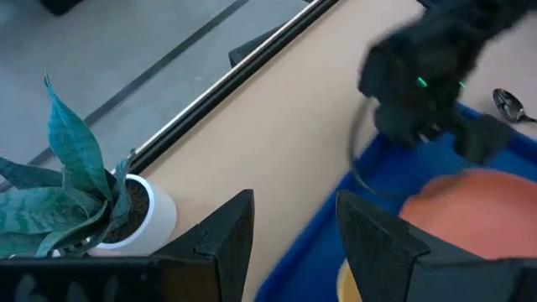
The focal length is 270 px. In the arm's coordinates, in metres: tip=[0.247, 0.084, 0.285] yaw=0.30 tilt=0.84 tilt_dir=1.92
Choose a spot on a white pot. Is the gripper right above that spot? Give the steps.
White pot: pixel (148, 239)
Where the gripper would land: (291, 271)
Gap right in the image ≈ -0.214 m
Gap up in the image ≈ 0.044 m
Image right, in the arm's axes = (cos(yaw), sin(yaw)) = (cos(0.30), sin(0.30)) = (0.955, 0.296)
Image up, in the arm's axes = (-sin(yaw), cos(yaw)) = (-0.296, 0.955)
Move = gap right × image right + gap up × image up = -0.214 × (0.955, 0.296) + 0.044 × (-0.296, 0.955) = (-0.217, -0.021) m
Target = tip + move = (0.247, 0.084) + (-0.217, -0.021) = (0.030, 0.063) m
Length of the move = √((-0.217)² + (-0.021)²) = 0.218 m
Lined up (within 0.02 m)? 0.218 ≥ 0.02, so no
